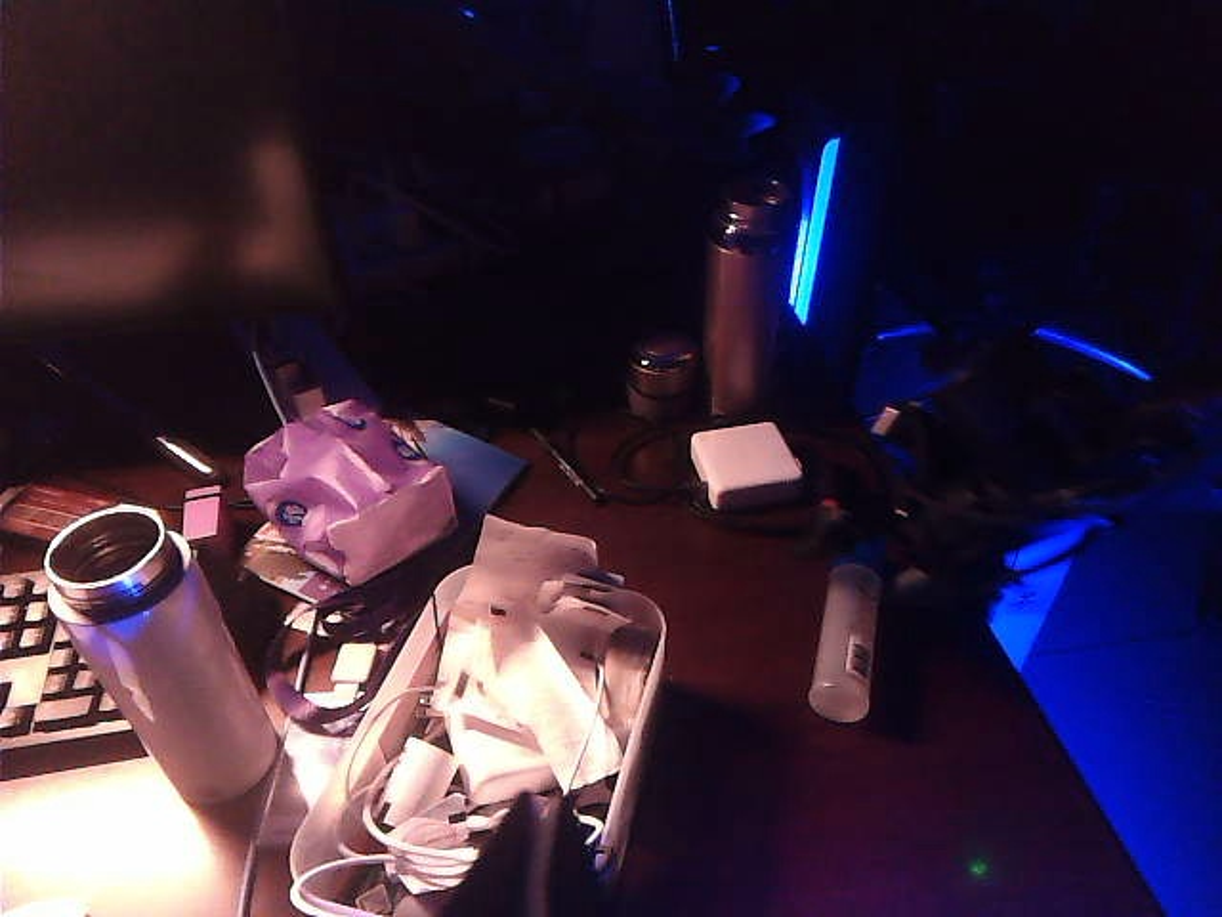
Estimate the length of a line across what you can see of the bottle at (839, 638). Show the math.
True size ≈ 3.5 cm
Edges: (820, 637), (873, 642)
Size in the image = sqrt((873 - 820)^2 + (642 - 637)^2) = 53 px
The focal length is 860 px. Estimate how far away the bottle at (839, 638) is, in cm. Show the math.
Distance = focal length * true size / size in the image = 860 * 3.5 / 53 = 56.8 cm
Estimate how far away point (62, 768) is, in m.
0.56
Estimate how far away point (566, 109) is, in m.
1.06
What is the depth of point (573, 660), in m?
0.53
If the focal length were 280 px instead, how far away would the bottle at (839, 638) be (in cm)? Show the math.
Distance = focal length * true size / size in the image = 280 * 3.5 / 53 = 18.5 cm
